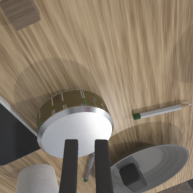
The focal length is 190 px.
Looking down the gripper's axis, the fingertips are behind the block by seven centimetres.
Measured left/right from the fingertips, the plate @ 150,165 sits twelve centimetres to the right.
Looking down the gripper's axis, the fingertips are behind the plate @ 150,165 by twelve centimetres.
To be level with the charger, the gripper must still advance eight centimetres.
To line up with the can, the gripper must shift left.
The distance from the fingertips to the pencil @ 159,111 is seventeen centimetres.
The forward distance from the fingertips along the tool axis to the can is six centimetres.
